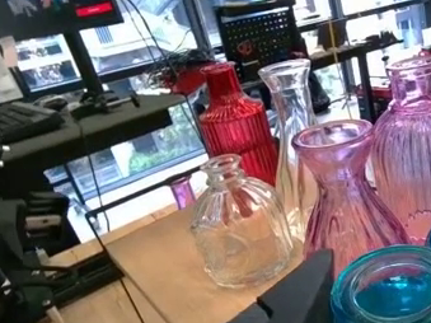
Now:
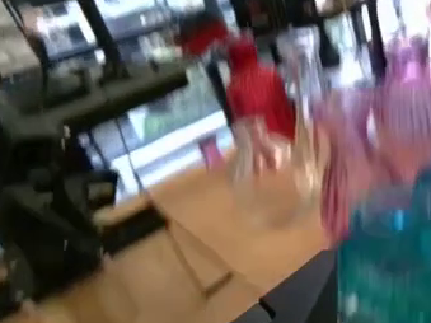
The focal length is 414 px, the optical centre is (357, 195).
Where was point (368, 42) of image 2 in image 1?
[357, 92]
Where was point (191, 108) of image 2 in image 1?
[178, 149]
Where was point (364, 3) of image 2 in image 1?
[354, 53]
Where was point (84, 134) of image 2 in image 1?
[58, 169]
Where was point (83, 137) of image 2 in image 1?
[55, 173]
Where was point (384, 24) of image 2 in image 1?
[373, 75]
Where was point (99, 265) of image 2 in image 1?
[44, 320]
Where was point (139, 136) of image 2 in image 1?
[122, 176]
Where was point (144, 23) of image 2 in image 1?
[135, 65]
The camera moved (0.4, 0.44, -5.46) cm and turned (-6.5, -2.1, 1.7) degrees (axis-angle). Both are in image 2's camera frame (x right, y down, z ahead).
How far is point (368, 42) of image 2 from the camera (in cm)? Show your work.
In image 1: (357, 92)
Lens distortion: small
With the camera's turn undone = (357, 92) rotated by (6.5, 2.1, -1.7) degrees = (369, 40)
Disparity in y = 40 − 42 = -2 px, too small to triangulate
Depth ≈ 343.1 cm
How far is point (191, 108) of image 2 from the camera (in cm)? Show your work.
In image 1: (178, 149)
Lens distortion: small
With the camera's turn undone = (178, 149) rotated by (6.5, 2.1, -1.7) degrees = (191, 107)
Disparity in y = 107 − 108 = -1 px, too small to triangulate
Depth ≈ 322.7 cm
